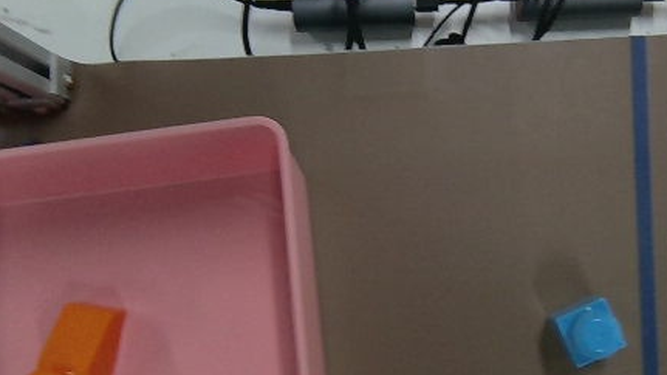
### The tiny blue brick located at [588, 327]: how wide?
Roughly 3.2 centimetres

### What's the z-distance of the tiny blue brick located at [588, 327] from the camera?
Roughly 39.6 centimetres

